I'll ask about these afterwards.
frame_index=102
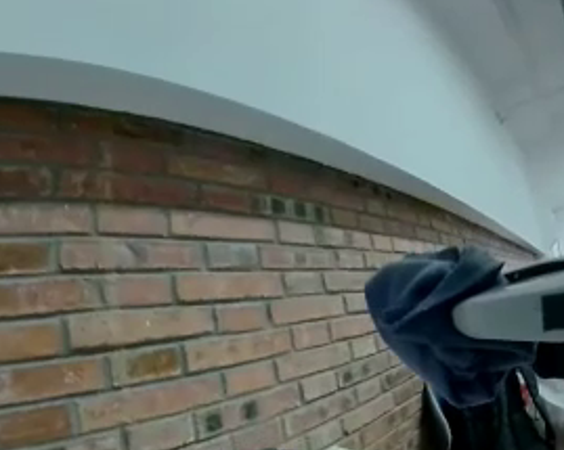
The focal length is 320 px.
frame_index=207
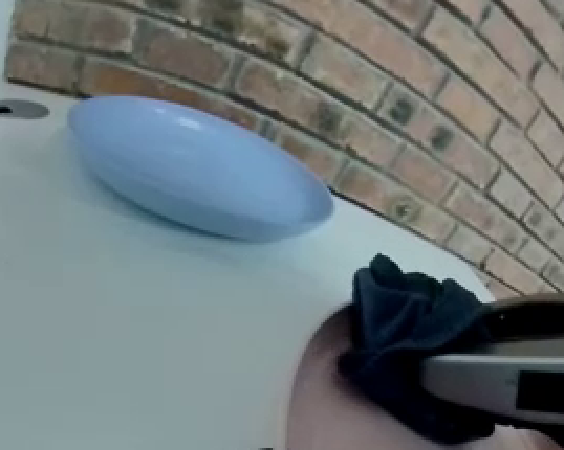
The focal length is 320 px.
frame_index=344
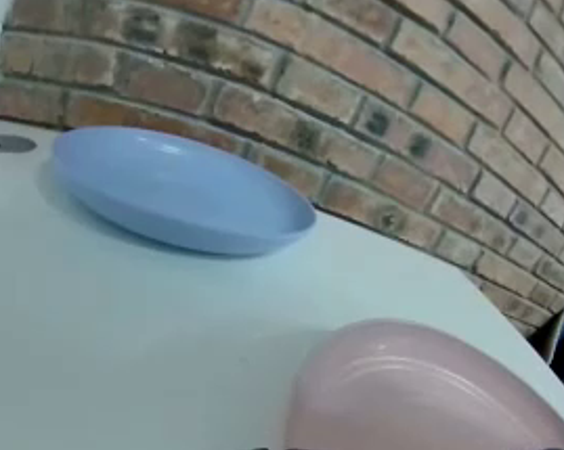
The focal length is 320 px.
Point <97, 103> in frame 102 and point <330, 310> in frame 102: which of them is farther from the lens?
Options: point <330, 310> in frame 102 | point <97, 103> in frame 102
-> point <330, 310> in frame 102
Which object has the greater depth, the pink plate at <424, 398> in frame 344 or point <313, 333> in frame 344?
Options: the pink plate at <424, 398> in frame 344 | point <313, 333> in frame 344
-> point <313, 333> in frame 344
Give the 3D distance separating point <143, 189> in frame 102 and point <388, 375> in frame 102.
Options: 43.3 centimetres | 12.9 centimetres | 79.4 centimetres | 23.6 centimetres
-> 79.4 centimetres
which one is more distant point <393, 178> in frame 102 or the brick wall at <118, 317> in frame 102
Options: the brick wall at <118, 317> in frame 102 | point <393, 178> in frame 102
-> point <393, 178> in frame 102
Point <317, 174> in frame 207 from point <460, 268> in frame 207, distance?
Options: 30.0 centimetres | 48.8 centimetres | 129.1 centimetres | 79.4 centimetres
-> 30.0 centimetres
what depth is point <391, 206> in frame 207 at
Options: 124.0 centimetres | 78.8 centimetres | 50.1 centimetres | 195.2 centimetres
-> 50.1 centimetres
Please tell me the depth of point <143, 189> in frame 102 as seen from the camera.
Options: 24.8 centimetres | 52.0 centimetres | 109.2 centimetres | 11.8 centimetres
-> 52.0 centimetres
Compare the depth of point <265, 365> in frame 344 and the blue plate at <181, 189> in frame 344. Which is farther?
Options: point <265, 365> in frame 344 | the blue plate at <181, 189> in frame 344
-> the blue plate at <181, 189> in frame 344
